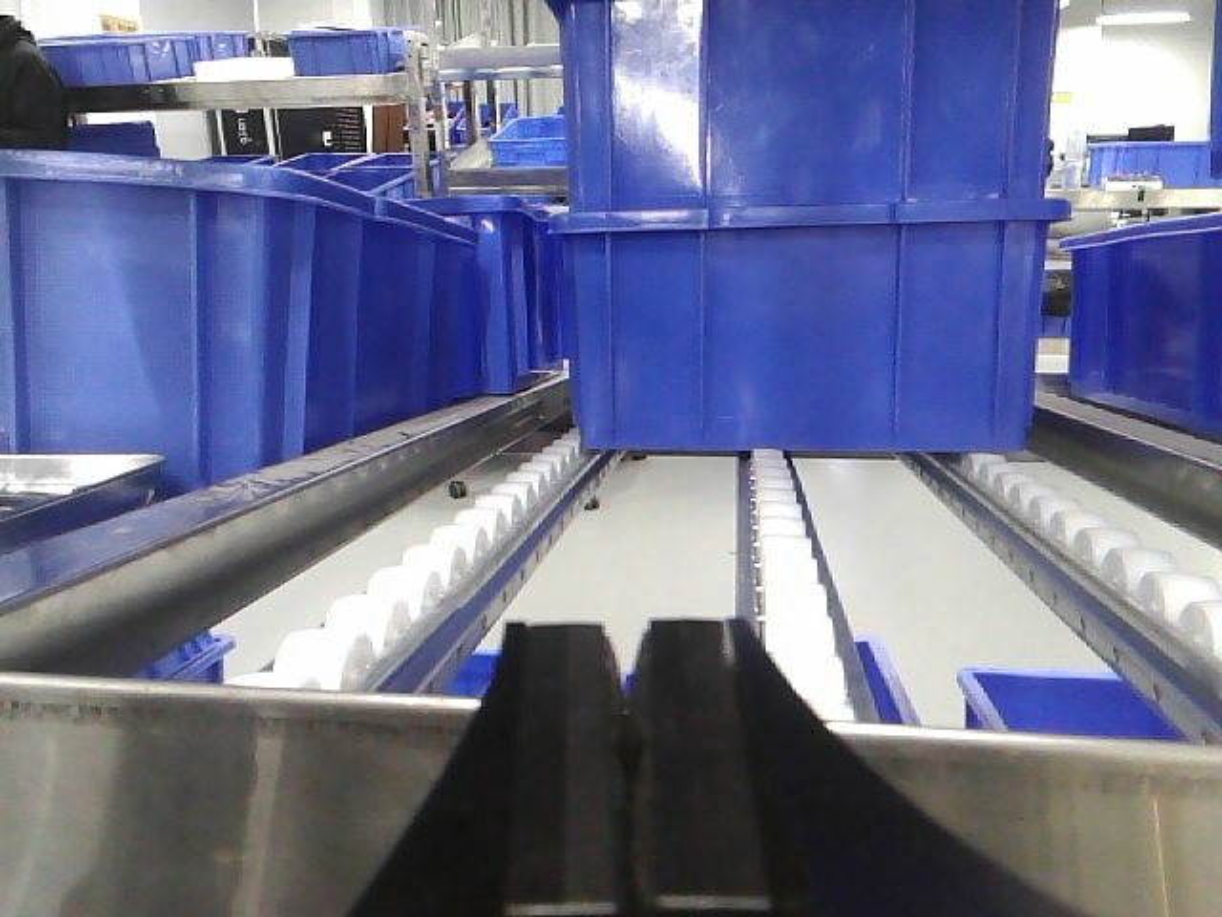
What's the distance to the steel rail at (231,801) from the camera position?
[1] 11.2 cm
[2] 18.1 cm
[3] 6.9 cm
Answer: 2
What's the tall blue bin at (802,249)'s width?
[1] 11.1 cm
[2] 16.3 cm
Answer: 2
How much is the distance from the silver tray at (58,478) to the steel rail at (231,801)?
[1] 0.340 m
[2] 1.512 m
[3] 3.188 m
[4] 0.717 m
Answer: 1
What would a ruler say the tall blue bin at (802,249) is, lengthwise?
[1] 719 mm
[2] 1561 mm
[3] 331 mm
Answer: 3
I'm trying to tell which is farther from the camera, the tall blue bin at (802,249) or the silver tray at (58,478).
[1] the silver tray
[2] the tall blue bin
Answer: 2
